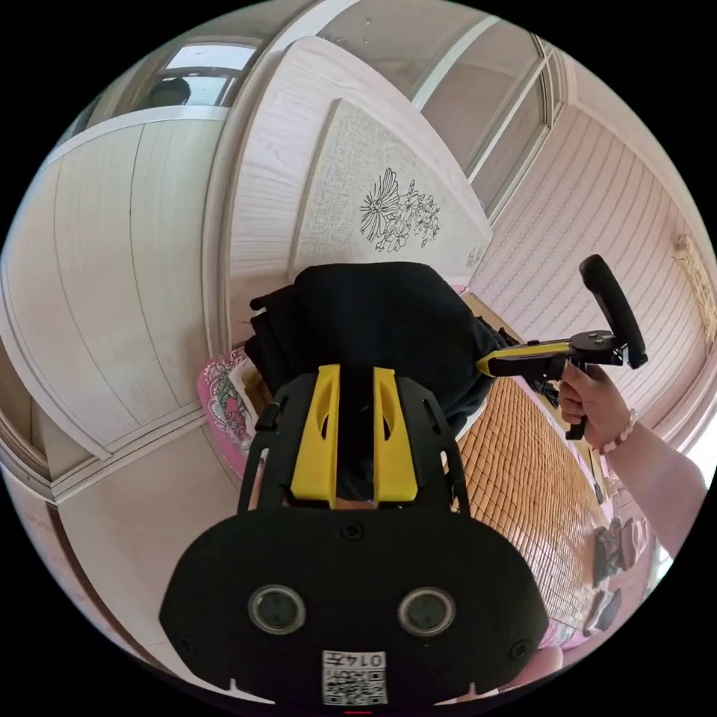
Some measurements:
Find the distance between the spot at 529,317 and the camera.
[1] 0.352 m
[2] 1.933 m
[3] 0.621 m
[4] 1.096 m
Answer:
2
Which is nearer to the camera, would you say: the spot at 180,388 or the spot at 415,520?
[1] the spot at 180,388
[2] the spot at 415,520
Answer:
2
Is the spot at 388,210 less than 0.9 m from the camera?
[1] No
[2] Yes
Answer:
2
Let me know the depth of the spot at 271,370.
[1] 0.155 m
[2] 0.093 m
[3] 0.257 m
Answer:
3
